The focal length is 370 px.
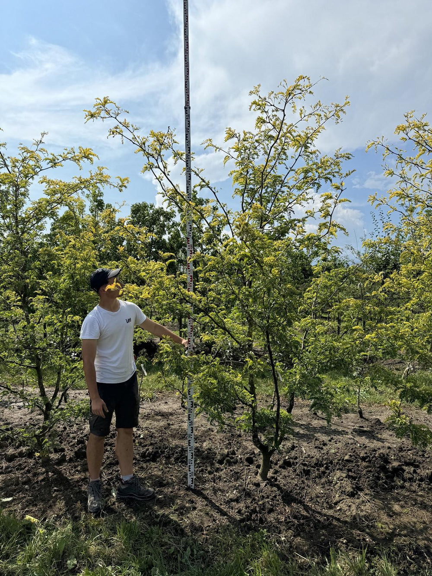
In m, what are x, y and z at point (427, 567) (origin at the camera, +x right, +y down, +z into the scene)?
(1.37, 1.81, 2.39)

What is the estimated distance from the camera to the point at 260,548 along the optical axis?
2594mm

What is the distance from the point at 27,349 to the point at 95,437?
1151 mm

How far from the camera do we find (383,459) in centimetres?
371

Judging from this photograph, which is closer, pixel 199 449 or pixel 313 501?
pixel 313 501

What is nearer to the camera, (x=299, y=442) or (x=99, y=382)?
(x=99, y=382)

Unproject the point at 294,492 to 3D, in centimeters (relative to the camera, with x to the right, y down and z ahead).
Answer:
(69, 180, 325)

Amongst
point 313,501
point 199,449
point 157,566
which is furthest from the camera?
point 199,449

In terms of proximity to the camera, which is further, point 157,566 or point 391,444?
point 391,444

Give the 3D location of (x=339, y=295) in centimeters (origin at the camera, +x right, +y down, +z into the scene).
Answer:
(131, 8, 393)

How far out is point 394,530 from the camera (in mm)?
2758

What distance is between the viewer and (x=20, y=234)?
380 cm

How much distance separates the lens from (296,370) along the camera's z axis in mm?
2938

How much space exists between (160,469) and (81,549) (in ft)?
3.91

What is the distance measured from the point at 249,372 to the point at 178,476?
4.99 feet

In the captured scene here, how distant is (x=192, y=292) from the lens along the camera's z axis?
3072mm

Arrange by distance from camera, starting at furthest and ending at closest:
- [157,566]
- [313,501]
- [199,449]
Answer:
[199,449] > [313,501] > [157,566]

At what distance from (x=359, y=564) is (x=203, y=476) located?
61.9 inches

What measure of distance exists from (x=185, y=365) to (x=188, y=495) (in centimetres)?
130

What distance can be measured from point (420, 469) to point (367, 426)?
118 centimetres

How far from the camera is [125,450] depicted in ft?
10.6

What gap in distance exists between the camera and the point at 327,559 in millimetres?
2477

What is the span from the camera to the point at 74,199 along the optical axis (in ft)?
13.7
